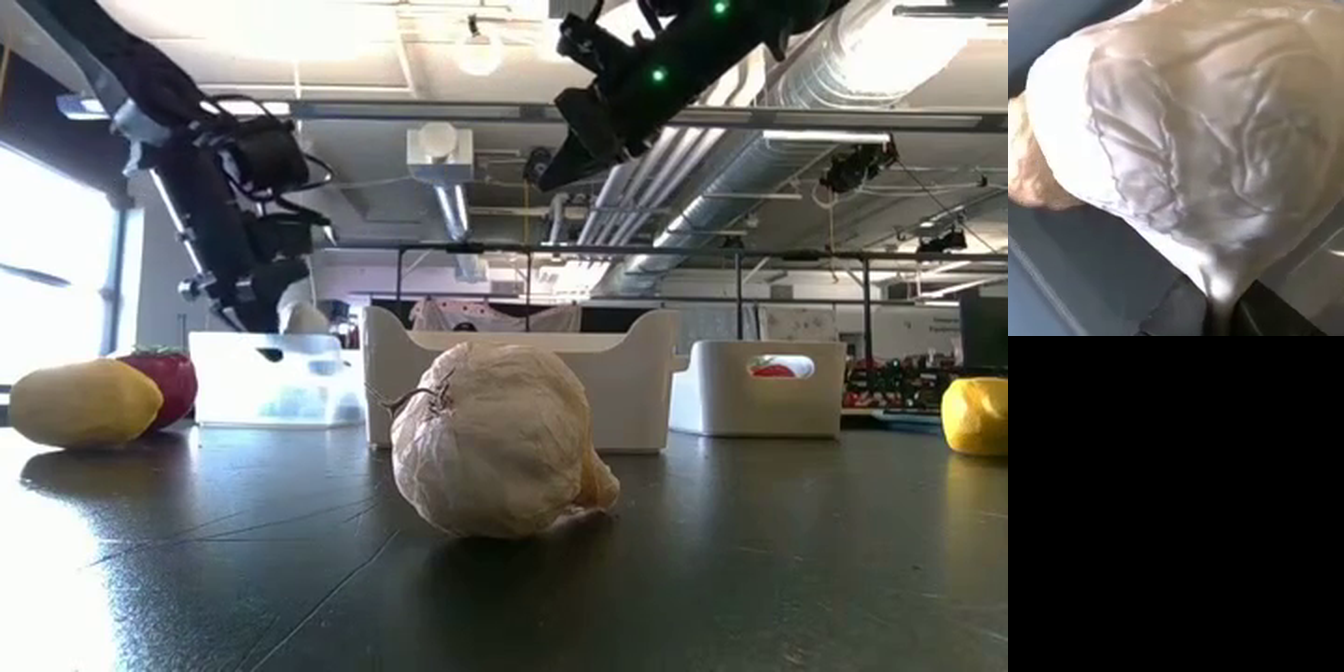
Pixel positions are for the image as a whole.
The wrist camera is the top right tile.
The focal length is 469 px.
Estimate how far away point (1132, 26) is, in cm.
8.1
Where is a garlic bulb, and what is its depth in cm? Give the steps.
Position in the image: (1207, 111)
Endpoints: (1124, 13), (1325, 214)
Span in pixels = sqrt((1325 - 1124)**2 + (214 - 13)**2) = 284 px
Real span ~ 5.1 cm
Distance = focal length * real span / span in pixels = 469 * 5.1 / 284 = 8.4 cm
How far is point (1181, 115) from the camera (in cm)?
7.7
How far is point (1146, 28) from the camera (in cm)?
8.1
